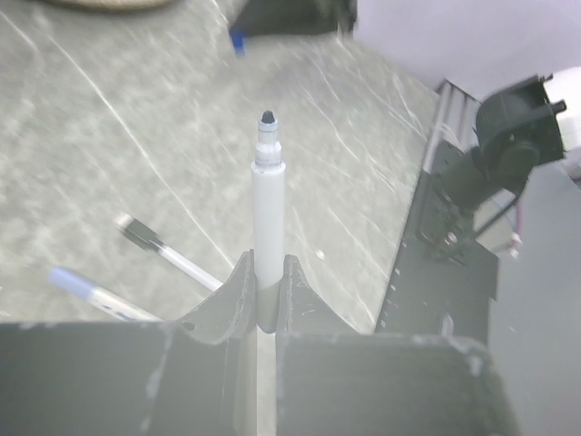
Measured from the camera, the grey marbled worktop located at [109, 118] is 323 mm away.
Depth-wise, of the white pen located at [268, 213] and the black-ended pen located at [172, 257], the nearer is the white pen.
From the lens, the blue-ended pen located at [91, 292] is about 235 mm away.
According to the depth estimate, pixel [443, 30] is 586 mm from the camera.
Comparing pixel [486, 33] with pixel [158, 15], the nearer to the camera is pixel [158, 15].
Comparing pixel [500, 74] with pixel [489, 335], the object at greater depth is pixel [500, 74].
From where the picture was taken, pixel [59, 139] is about 293 mm away.
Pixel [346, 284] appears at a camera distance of 329 mm.
